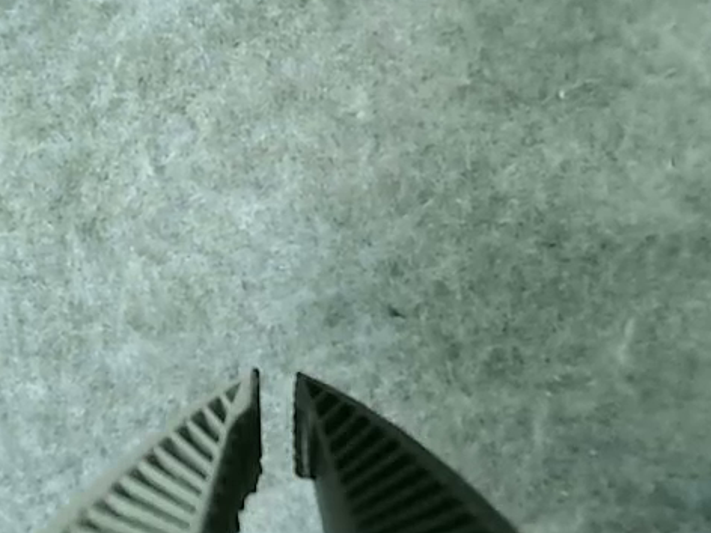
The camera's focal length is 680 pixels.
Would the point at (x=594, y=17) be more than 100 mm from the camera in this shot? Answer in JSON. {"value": true}
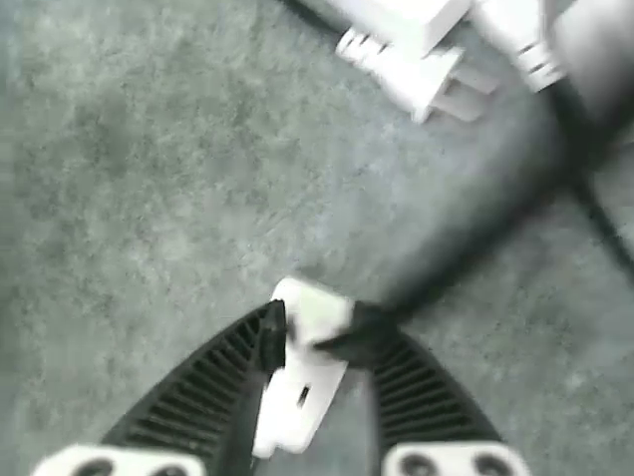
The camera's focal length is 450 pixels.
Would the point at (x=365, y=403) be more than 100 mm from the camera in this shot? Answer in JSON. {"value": true}
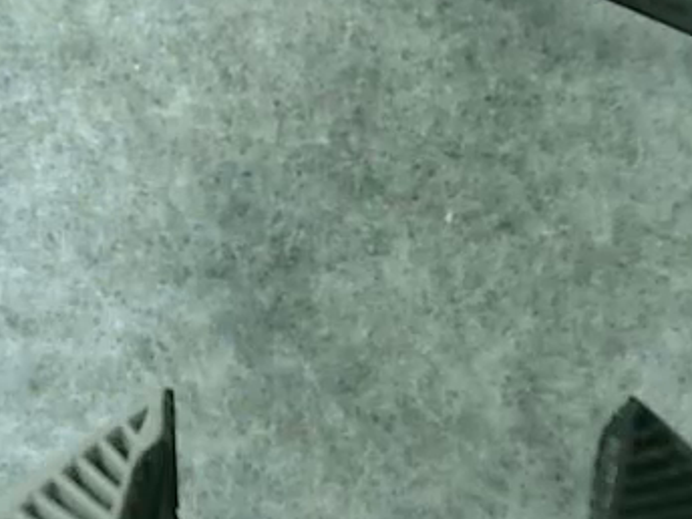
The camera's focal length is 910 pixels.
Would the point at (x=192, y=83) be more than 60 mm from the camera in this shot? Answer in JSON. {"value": true}
